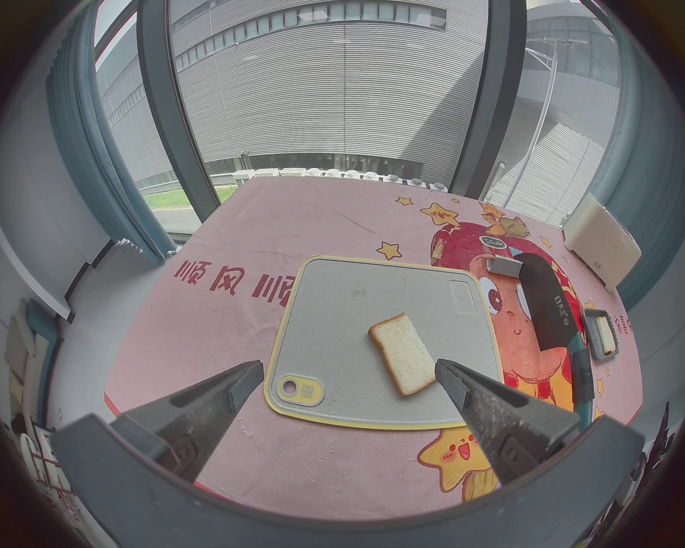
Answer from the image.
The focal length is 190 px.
Input: Checking: how far is the spot at (239, 299) from my camera right now? I need it in centimetres.
Output: 22.1
Input: Depth of the spot at (245, 315) from the viewer? I need it in centimetres.
Output: 20.8
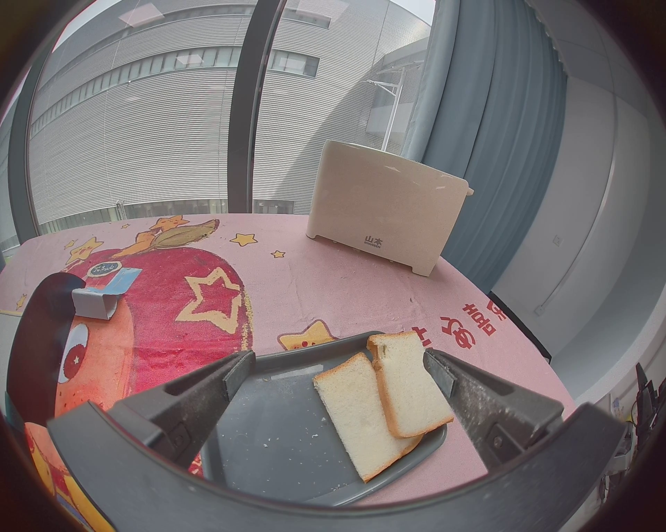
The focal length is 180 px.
Input: Checking: how far is the spot at (412, 247) from my camera right now? I need it in centimetres.
Output: 26.1
Input: Depth of the spot at (277, 124) from the viewer? I need it in centimetres.
Output: 49.7
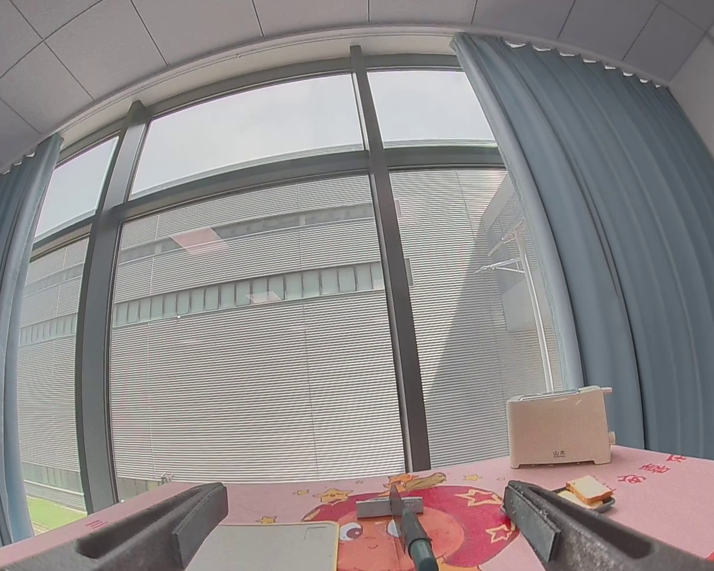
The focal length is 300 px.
Input: Checking: how far is the spot at (183, 402) from my camera right now? I need it in centimetres.
Output: 108.2
Input: Depth of the spot at (306, 154) from the viewer? I need it in centimetres.
Output: 144.7
